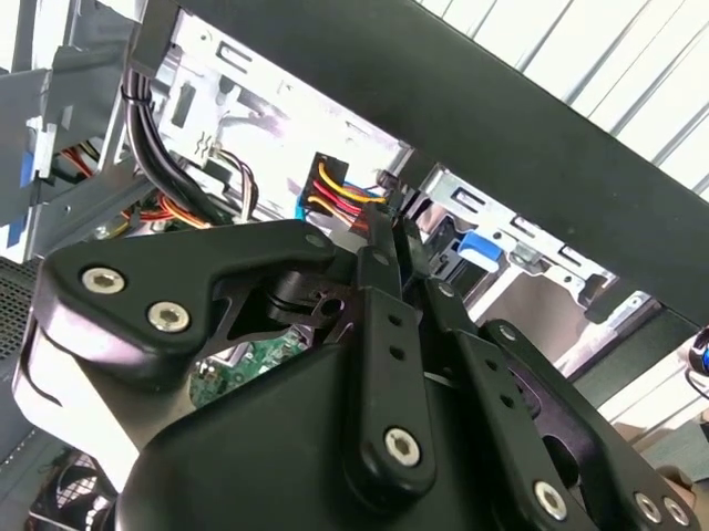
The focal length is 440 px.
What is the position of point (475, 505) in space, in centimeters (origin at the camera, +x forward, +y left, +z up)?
(6.9, -2.0, -3.9)

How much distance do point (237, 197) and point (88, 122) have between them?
0.357 ft

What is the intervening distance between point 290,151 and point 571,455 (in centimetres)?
27.6

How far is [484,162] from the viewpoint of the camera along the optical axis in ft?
0.467

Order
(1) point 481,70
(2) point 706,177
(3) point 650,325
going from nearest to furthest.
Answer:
(1) point 481,70
(3) point 650,325
(2) point 706,177

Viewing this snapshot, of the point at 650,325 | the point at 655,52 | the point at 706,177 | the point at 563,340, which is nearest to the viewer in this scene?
the point at 650,325

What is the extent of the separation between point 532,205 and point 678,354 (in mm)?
329

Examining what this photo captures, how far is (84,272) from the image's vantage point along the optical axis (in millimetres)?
71

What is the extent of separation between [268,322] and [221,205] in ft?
0.831

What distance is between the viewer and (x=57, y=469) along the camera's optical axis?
34.9 centimetres

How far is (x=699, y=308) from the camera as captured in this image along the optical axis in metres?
0.159

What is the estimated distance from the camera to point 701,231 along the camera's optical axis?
0.478ft

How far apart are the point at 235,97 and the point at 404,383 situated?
224 mm

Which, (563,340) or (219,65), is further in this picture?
(563,340)

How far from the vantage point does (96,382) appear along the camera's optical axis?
0.217 ft

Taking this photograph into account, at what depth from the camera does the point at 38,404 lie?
0.247 feet

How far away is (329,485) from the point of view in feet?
0.201

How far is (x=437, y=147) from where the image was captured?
0.142 metres

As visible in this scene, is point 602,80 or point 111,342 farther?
point 602,80

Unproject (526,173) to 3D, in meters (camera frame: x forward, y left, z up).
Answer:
(0.143, -0.057, 0.029)

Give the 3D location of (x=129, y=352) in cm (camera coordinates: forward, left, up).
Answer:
(6.5, 3.4, -1.3)

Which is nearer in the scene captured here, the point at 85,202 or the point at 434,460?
the point at 434,460

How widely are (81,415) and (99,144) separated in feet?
0.939
